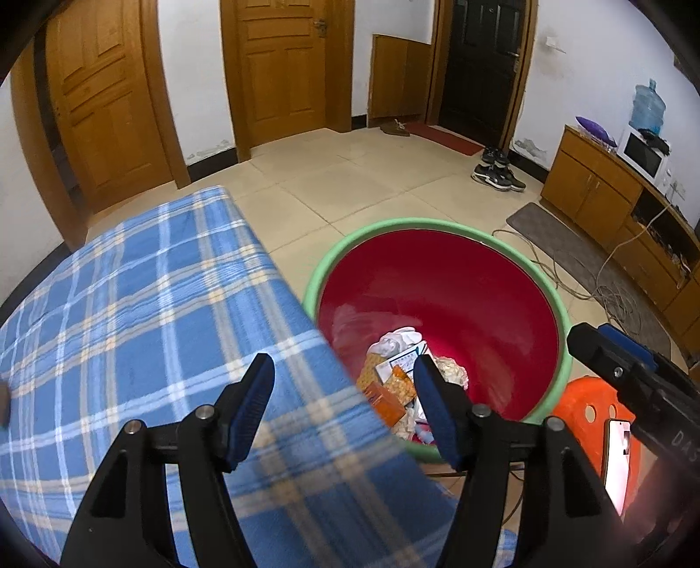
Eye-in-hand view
| range to pixel <345, 127> (inches) | 76 |
| which nearer pixel <423, 389> or pixel <273, 190> | pixel <423, 389> |
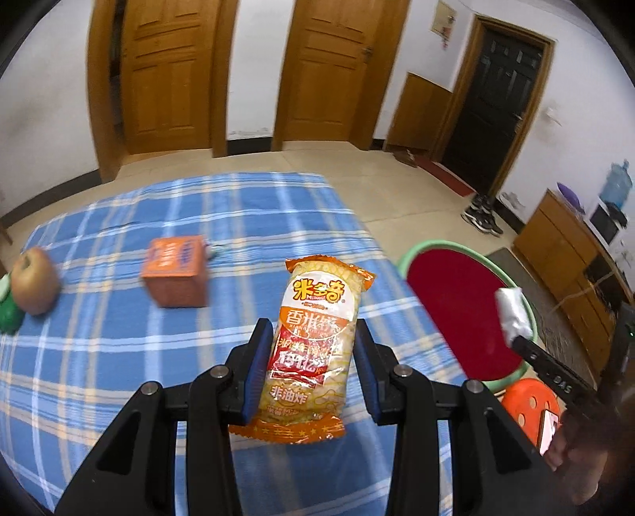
| range to pixel <148, 330> (inches) | 7 |
| which nearer pixel <399, 139> or pixel <422, 185> | pixel <422, 185> |
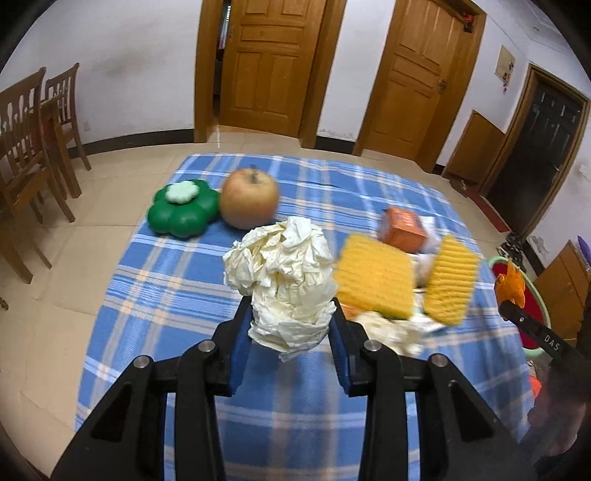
| range to pixel <420, 73> (inches) | 55 |
| which nearer pixel <114, 205> or pixel <231, 84> | pixel <114, 205> |
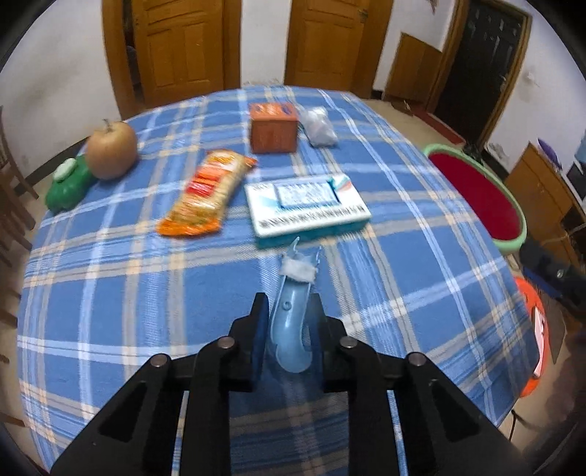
| range to pixel <330, 413> (inches) | 4 |
| which nearer pixel <236, 128> or pixel <422, 215> | pixel <422, 215> |
